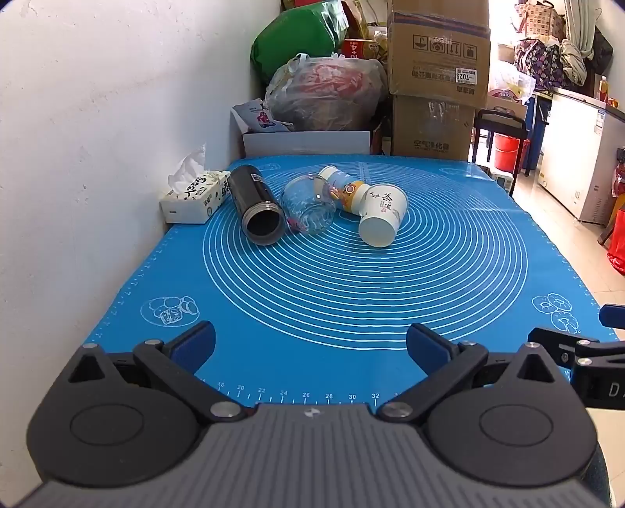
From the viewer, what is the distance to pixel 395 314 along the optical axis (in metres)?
0.297

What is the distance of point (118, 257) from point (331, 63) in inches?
29.54

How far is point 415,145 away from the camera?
2.514 feet

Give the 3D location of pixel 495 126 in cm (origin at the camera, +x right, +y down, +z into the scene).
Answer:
(55.9, -39.9, 69.8)

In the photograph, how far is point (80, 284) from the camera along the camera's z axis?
0.286 metres

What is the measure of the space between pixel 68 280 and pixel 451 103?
0.914 m

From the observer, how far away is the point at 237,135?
2.578 ft

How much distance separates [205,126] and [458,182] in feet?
1.952

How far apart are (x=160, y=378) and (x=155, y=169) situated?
0.473 metres

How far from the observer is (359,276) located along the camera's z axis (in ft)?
1.146

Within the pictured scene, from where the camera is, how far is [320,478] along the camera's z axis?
1.61 inches

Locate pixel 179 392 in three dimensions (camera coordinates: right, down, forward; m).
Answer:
(-0.035, 0.035, 0.064)

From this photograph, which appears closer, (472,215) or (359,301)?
(359,301)

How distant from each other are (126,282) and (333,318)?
11.70 inches

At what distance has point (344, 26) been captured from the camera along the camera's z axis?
2.782 feet

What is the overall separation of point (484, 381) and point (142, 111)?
52.8cm

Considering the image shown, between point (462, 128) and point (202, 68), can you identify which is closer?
point (202, 68)

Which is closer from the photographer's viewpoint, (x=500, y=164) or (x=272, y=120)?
(x=272, y=120)

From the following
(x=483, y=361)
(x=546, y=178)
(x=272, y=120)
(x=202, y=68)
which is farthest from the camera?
(x=546, y=178)

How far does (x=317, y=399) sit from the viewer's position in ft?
0.729

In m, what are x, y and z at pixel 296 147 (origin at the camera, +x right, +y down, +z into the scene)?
(-0.045, -0.299, 0.761)

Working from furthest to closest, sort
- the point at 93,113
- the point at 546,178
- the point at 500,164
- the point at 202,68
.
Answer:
the point at 500,164, the point at 546,178, the point at 202,68, the point at 93,113

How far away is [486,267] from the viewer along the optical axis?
0.348 meters
